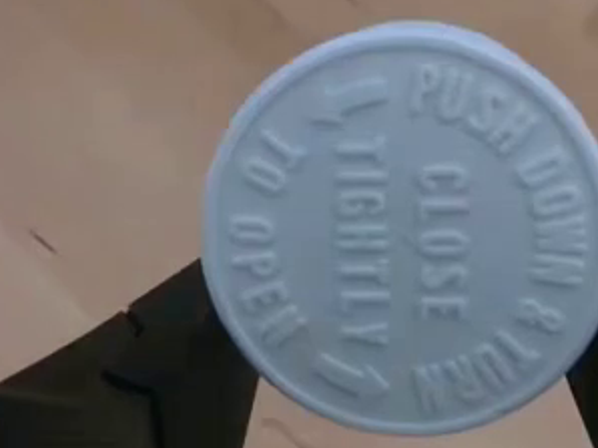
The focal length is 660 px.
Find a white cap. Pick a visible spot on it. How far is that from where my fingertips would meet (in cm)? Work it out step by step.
Where the fingertips would meet: at (415, 252), depth ≈ 10.9 cm
White cap: at (412, 236), depth ≈ 7.1 cm
Forward = object depth - fingertip depth = 7.1 - 10.9 = -3.8 cm
Right of the fingertips ≈ -0.4 cm
Down from the fingertips ≈ -0.8 cm
Total distance = sqrt(forward^2 + right^2 + down^2) = sqrt((-3.8)^2 + (-0.4)^2 + (-0.8)^2) = 3.9 cm
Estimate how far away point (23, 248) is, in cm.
17.4
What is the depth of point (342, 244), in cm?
7.1
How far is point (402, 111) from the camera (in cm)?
6.9
